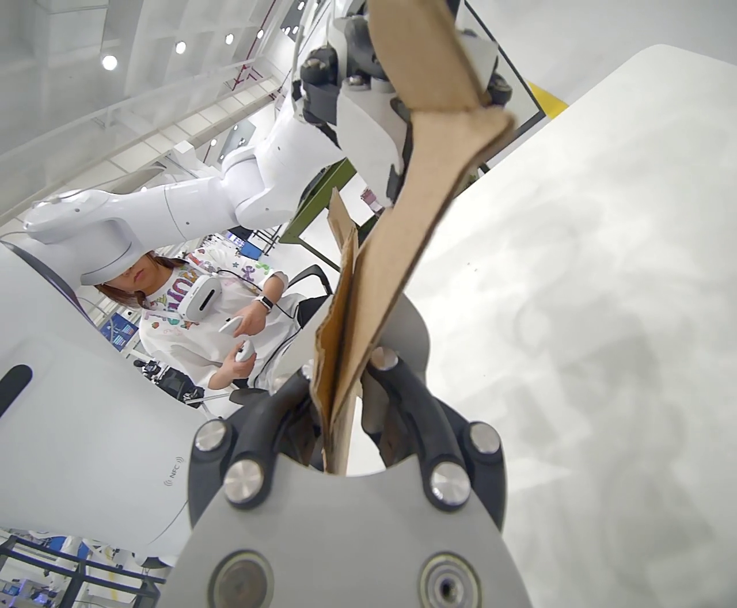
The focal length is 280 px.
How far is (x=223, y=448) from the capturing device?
0.216 feet

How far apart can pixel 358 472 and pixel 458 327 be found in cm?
24.8

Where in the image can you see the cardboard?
(369, 300)

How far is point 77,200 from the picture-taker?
1.179 ft

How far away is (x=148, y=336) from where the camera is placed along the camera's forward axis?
79.7cm

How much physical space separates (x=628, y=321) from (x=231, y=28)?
7.557 metres

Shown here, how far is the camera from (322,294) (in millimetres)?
1006

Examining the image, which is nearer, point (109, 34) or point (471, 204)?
point (471, 204)

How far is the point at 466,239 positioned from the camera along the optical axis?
0.449 metres

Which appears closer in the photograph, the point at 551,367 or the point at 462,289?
the point at 551,367

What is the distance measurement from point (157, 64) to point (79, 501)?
645.2 cm

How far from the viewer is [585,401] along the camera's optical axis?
0.691 ft

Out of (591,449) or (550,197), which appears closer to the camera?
(591,449)

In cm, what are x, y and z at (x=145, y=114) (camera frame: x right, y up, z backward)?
(-392.3, 321.8, -470.9)

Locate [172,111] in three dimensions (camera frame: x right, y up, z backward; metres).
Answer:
(-3.686, 3.517, -5.121)

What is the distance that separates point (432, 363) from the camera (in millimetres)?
374

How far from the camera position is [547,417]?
228 mm

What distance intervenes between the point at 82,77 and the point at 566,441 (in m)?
5.981
